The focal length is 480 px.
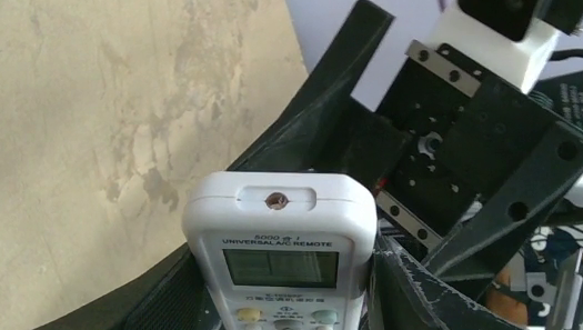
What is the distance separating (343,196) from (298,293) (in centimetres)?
4.0

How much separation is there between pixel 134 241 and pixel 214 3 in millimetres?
284

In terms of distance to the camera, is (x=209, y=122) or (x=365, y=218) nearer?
(x=365, y=218)

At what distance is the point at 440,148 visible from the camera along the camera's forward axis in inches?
9.38

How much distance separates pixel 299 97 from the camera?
9.34 inches

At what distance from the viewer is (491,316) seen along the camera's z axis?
0.086m

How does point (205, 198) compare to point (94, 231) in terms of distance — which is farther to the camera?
point (94, 231)

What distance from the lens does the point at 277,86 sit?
0.660m

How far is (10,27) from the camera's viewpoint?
12.33 inches

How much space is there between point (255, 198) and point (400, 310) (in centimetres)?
4.2

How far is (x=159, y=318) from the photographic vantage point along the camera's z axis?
100 mm

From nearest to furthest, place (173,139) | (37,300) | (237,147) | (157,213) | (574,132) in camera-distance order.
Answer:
(574,132) < (37,300) < (157,213) < (173,139) < (237,147)

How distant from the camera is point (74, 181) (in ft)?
1.132

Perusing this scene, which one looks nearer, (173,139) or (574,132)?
(574,132)

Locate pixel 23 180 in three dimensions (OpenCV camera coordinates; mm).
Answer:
(-169, 10, 310)

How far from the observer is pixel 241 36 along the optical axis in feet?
1.916

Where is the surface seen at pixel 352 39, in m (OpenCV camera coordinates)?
(0.032, -0.064, 0.244)

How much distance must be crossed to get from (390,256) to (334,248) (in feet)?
0.053

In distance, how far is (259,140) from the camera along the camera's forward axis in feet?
0.737

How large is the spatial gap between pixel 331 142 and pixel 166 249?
22.1cm

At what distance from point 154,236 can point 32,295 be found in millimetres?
116

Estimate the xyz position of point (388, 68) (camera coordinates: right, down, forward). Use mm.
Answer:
(159, -158, 773)

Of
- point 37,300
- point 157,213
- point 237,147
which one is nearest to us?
point 37,300
